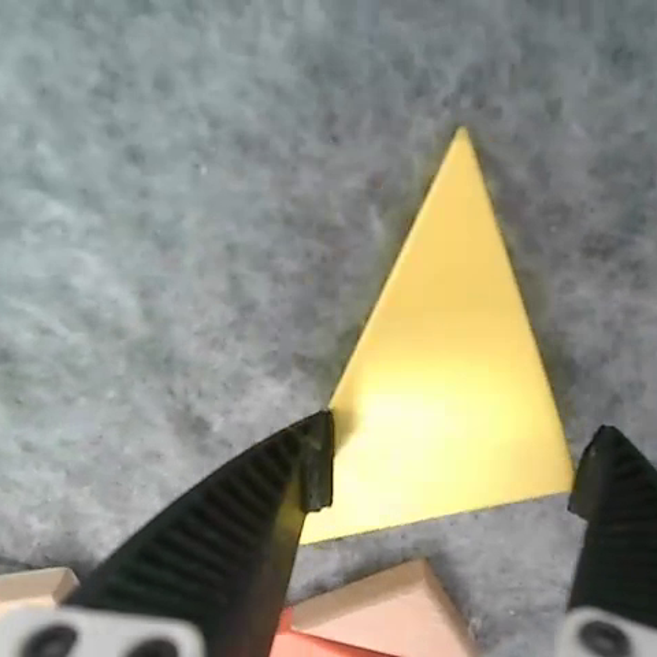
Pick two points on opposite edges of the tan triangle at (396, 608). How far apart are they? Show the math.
Real span ≈ 3.8 cm
Endpoints: (293, 608), (453, 608)
Span in pixels = 453 − 293 = 160 px
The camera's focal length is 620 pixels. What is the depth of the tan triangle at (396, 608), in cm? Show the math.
Depth = focal length × real span / span in pixels = 620 × 3.8 / 160 = 14.7 cm
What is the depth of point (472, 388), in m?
0.12
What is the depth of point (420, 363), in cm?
11.5
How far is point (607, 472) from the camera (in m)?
0.10
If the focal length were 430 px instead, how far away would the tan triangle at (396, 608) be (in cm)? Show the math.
Depth = focal length × real span / span in pixels = 430 × 3.8 / 160 = 10.2 cm
